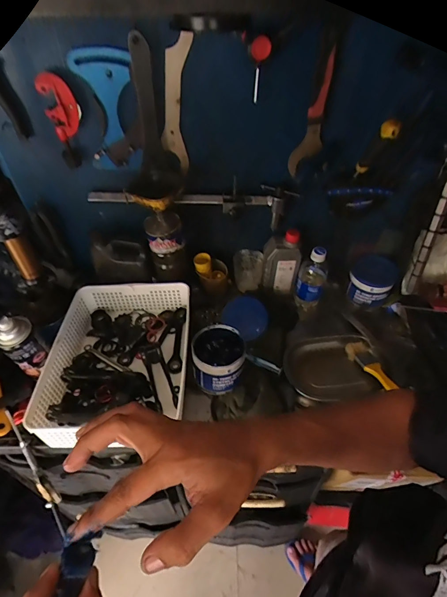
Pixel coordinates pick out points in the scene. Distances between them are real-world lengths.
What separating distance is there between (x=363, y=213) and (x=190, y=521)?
0.678 meters

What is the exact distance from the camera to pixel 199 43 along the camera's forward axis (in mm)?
583

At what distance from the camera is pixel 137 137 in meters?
0.632

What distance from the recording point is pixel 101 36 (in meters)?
0.536

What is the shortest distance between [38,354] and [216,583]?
102.1 centimetres

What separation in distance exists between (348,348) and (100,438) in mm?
592

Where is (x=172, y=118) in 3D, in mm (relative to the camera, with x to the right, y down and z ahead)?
(-91, -318, 628)

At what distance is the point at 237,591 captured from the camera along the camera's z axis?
44.59 inches

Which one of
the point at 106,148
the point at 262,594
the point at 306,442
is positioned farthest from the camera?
the point at 262,594

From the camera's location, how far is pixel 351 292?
0.835m

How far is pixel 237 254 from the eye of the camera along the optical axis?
84.9cm

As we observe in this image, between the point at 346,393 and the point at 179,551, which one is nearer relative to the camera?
the point at 179,551

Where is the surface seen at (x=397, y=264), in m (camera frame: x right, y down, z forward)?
(0.401, -0.079, 0.820)

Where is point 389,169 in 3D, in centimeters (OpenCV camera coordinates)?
(31.4, -24.3, 67.1)

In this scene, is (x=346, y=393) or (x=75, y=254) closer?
(x=346, y=393)

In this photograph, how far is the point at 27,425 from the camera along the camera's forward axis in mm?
555

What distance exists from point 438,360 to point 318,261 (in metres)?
0.307

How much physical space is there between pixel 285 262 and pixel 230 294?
0.178 m

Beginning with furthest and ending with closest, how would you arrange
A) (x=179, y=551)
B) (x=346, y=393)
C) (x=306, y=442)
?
1. (x=346, y=393)
2. (x=306, y=442)
3. (x=179, y=551)

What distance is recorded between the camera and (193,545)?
25.8 centimetres

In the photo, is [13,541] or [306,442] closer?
[306,442]

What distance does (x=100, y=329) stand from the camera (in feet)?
2.492

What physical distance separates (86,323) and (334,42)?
27.26 inches
